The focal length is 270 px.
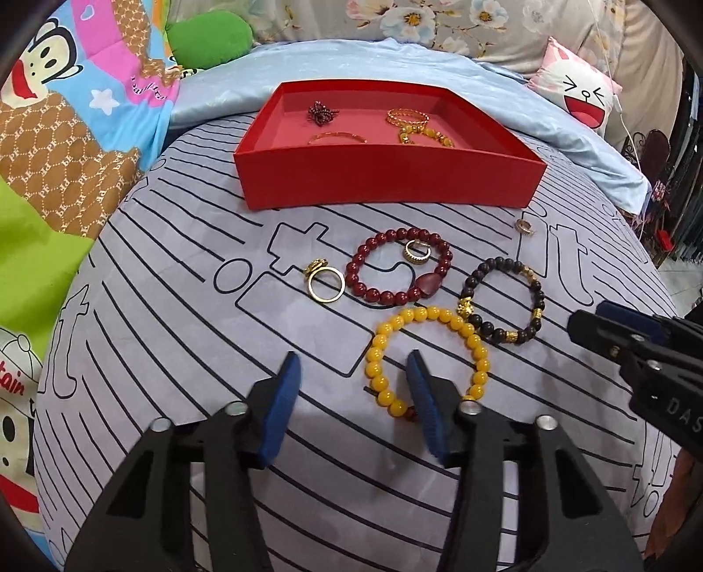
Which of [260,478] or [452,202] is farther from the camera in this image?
[452,202]

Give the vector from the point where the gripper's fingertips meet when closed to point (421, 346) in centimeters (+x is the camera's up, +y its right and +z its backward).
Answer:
(0.4, 3.5, -0.2)

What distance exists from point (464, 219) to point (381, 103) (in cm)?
24.9

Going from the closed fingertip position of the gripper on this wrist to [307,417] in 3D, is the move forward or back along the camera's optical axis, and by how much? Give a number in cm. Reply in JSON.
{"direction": "back", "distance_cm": 2.0}

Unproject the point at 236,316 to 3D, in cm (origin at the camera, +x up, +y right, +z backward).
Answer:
(-1.6, -6.3, -13.8)

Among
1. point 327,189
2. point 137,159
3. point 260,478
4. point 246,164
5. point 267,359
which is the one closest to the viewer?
point 260,478

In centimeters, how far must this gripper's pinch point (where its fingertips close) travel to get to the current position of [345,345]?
0.6

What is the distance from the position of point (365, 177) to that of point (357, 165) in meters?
0.01

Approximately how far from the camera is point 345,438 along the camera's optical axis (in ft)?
0.35

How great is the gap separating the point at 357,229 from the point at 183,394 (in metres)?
0.15

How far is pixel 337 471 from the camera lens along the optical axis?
96 millimetres

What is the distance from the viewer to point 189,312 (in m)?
0.14

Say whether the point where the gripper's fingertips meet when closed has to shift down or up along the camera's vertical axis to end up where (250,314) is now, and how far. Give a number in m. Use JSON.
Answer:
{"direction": "up", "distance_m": 0.020}

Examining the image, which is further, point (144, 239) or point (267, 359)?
point (144, 239)

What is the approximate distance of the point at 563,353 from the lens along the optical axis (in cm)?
12.7

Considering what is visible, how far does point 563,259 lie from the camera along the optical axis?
0.563 ft

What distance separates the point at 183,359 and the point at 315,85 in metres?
0.36

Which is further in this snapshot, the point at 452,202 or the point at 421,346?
the point at 452,202

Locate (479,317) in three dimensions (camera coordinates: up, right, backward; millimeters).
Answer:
(-17, 70, -136)

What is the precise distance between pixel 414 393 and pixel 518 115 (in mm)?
484

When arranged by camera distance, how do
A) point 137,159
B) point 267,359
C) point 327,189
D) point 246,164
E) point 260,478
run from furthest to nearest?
1. point 137,159
2. point 327,189
3. point 246,164
4. point 267,359
5. point 260,478

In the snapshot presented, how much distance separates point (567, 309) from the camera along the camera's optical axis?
0.14 metres

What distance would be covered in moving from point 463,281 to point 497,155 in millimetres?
97

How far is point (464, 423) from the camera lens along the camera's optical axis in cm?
7.0

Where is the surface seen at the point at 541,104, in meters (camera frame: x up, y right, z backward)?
(0.539, 0.561, -0.514)

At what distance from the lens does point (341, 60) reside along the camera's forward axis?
17.98 inches

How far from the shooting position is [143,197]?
20.3 cm
